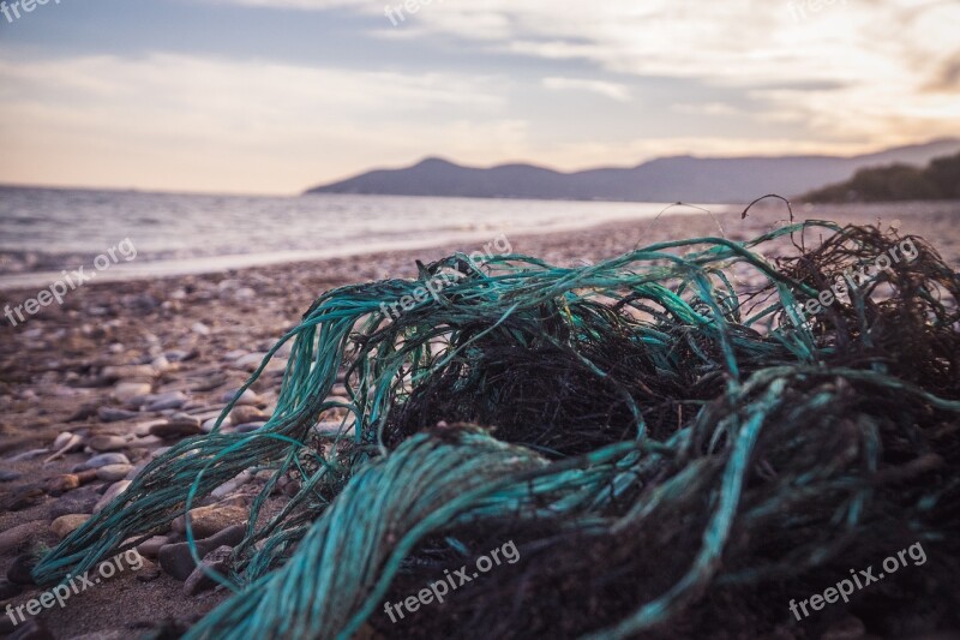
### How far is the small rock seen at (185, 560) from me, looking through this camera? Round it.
About 48 centimetres

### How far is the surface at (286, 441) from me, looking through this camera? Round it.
About 47 centimetres

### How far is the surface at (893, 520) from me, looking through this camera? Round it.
About 31 centimetres

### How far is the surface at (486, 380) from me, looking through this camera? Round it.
About 46 centimetres

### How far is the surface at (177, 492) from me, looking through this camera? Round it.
About 47 centimetres

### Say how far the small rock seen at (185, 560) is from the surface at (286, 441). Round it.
About 9 centimetres

